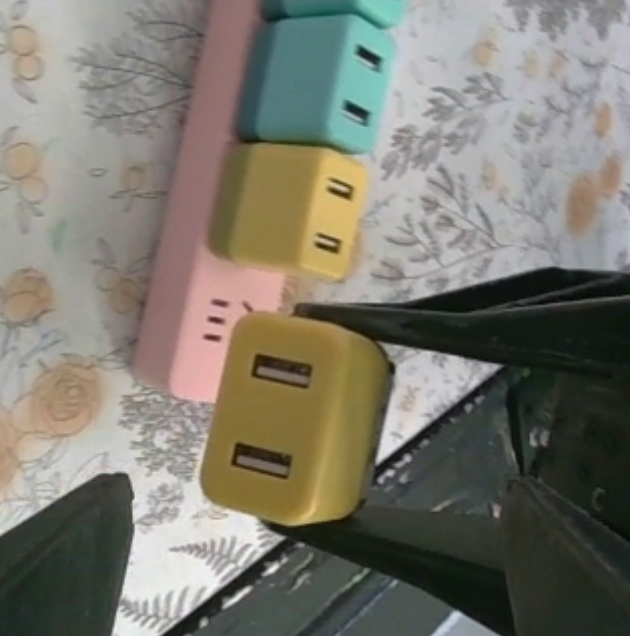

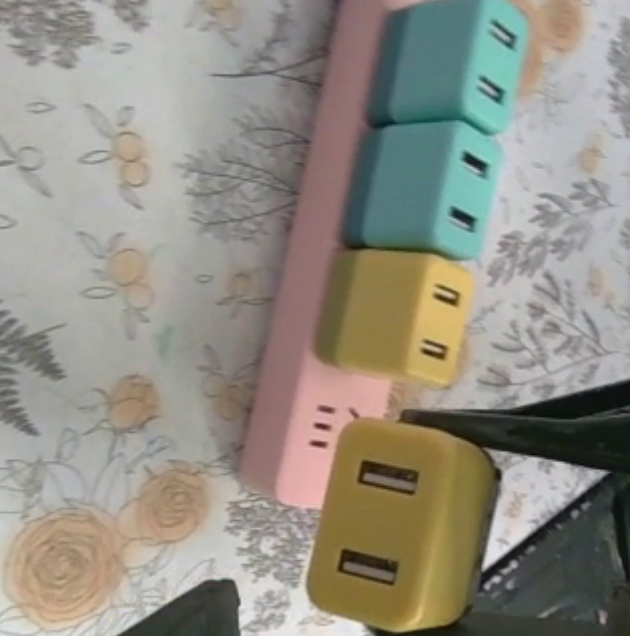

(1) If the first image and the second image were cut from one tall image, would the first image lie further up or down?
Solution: Down.
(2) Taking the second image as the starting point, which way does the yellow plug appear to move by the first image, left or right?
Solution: Left.
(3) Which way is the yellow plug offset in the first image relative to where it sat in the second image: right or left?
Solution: Left.
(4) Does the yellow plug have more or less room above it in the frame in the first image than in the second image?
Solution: Less.
